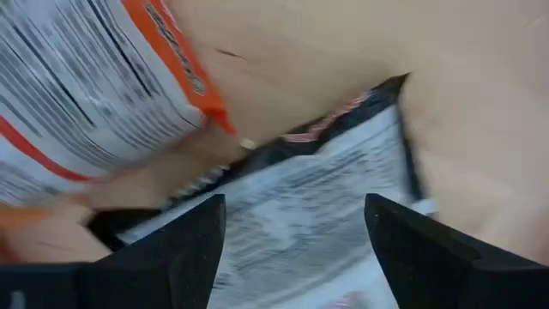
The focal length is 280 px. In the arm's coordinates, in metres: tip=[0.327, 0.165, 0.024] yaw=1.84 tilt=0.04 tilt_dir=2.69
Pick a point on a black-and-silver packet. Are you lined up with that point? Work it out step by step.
Black-and-silver packet: pixel (317, 206)
Spot straight below the gripper: (294, 179)
Error right in the image ≈ 0.012 m
Error up in the image ≈ -0.016 m
Image right, in the arm's axes = (cos(yaw), sin(yaw)) = (cos(1.84), sin(1.84)) = (-0.266, 0.964)
Image up, in the arm's axes = (-sin(yaw), cos(yaw)) = (-0.964, -0.266)
Move = error right · image right + error up · image up = 0.012 · (-0.266, 0.964) + (-0.016) · (-0.964, -0.266) = (0.012, 0.016) m
New position = tip + move = (0.327, 0.165) + (0.012, 0.016) = (0.339, 0.181) m
Length of the move = √(0.012² + 0.016²) = 0.02000 m
Lined up (within 0.02 m)? 0.02000 ≥ 0.02, so no
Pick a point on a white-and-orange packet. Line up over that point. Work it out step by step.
White-and-orange packet: pixel (94, 94)
Spot straight below the gripper: (294, 179)
Error right in the image ≈ -0.070 m
Error up in the image ≈ 0.042 m
Image right, in the arm's axes = (cos(yaw), sin(yaw)) = (cos(1.84), sin(1.84)) = (-0.266, 0.964)
Image up, in the arm's axes = (-sin(yaw), cos(yaw)) = (-0.964, -0.266)
Move = error right · image right + error up · image up = -0.070 · (-0.266, 0.964) + 0.042 · (-0.964, -0.266) = (-0.022, -0.079) m
New position = tip + move = (0.327, 0.165) + (-0.022, -0.079) = (0.305, 0.086) m
Length of the move = √((-0.022)² + (-0.079)²) = 0.082 m
Lined up to begin with (within 0.02 m)? 0.082 ≥ 0.02, so no
